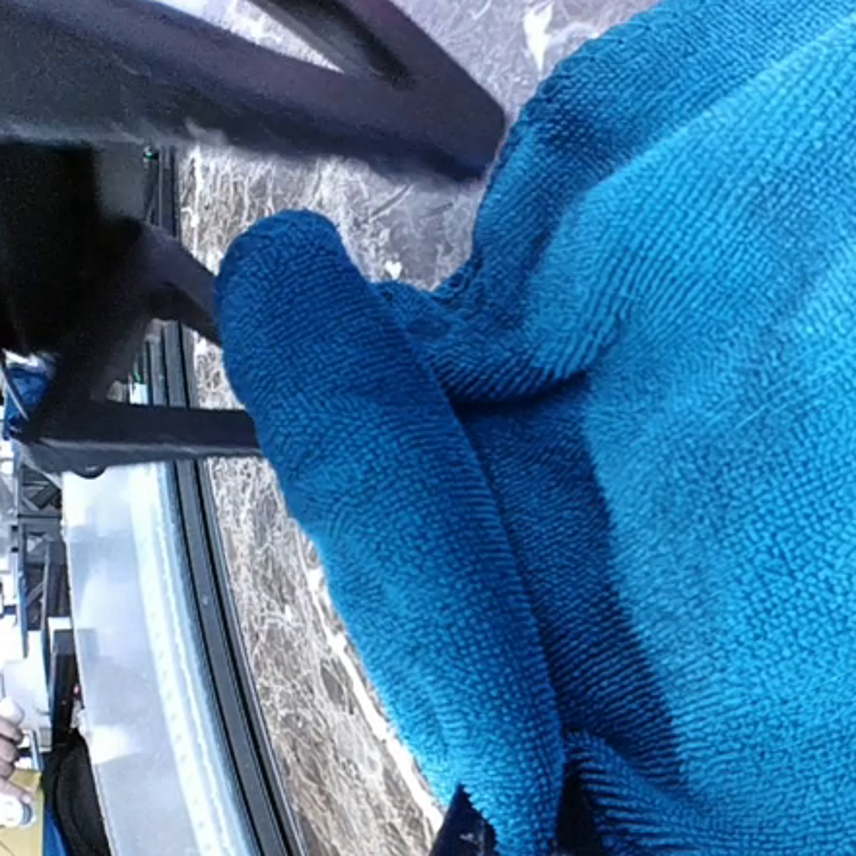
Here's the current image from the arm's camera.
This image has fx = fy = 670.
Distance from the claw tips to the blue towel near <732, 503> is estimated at 57 millimeters.
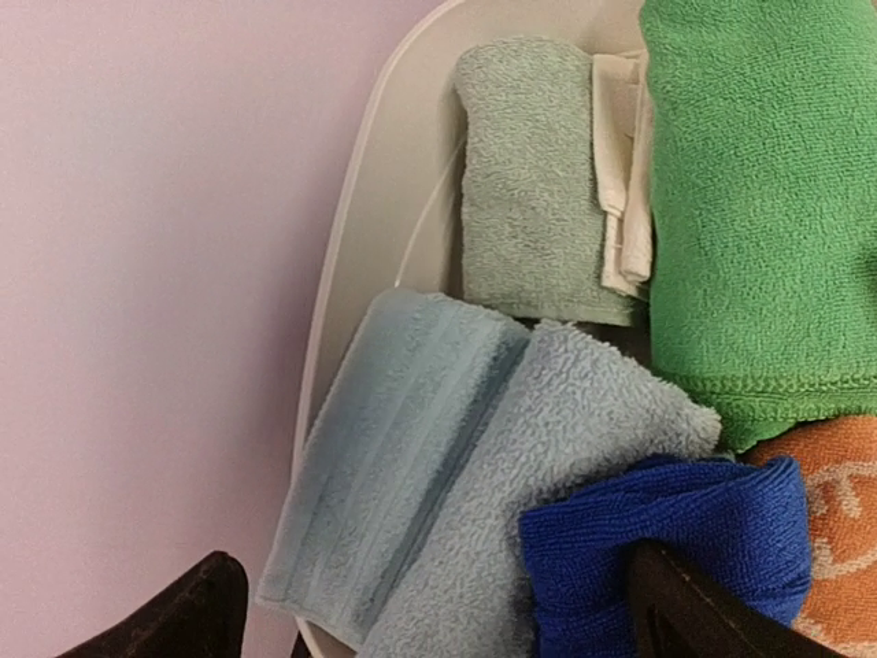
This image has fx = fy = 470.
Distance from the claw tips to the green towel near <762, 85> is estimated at 153 millimeters.
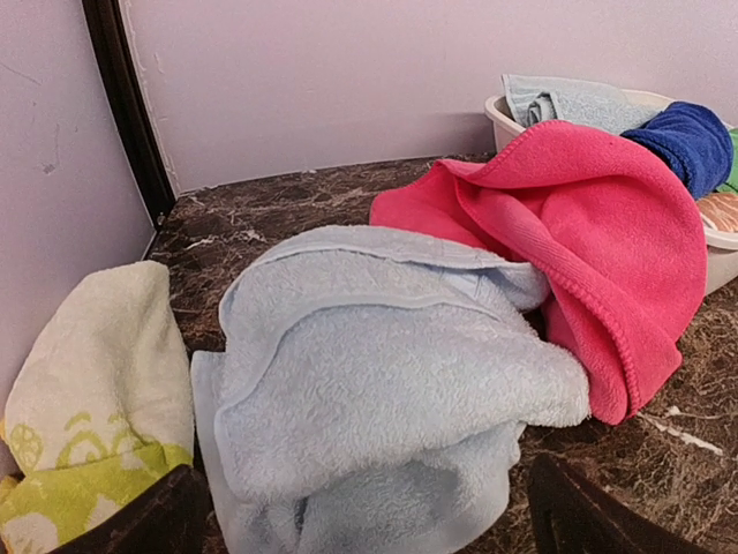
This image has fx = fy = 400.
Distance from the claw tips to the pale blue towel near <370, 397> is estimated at 50 millimeters.
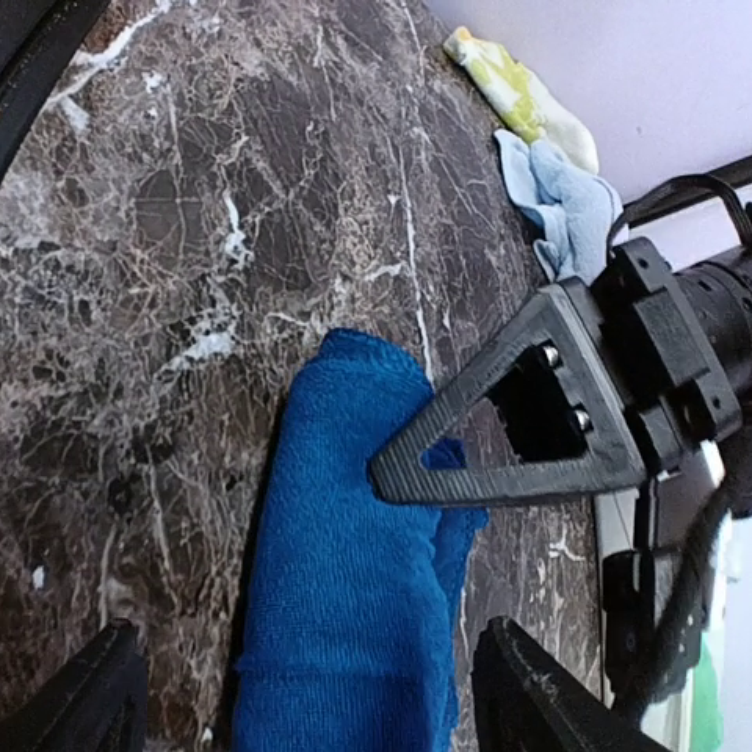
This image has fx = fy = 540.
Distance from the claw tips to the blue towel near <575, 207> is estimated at 425 millimeters.
